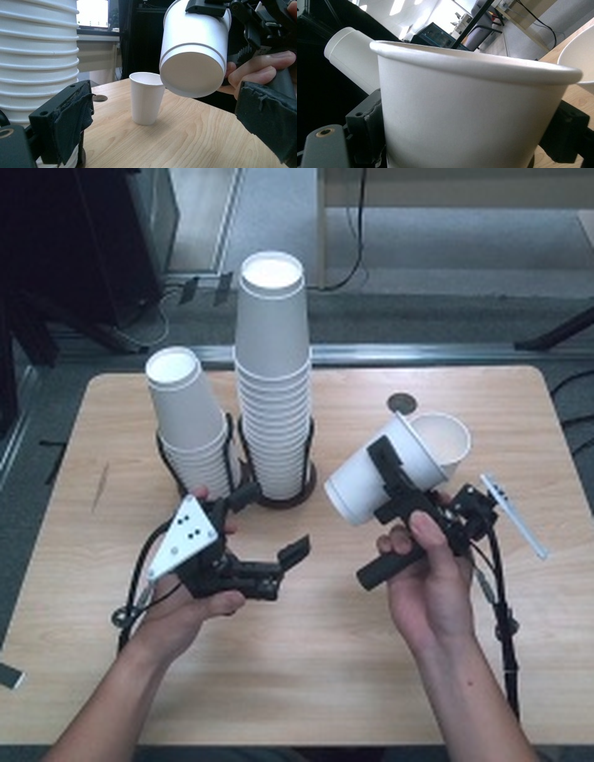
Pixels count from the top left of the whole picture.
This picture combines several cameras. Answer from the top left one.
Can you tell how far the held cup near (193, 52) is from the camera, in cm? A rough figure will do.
Around 12 cm.

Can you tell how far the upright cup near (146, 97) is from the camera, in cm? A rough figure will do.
Around 33 cm.

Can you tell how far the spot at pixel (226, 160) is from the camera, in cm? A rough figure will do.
Around 29 cm.

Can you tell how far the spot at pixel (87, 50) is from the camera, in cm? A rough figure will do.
Around 169 cm.

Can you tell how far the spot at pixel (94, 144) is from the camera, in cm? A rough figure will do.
Around 28 cm.

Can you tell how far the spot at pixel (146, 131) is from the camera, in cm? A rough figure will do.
Around 34 cm.

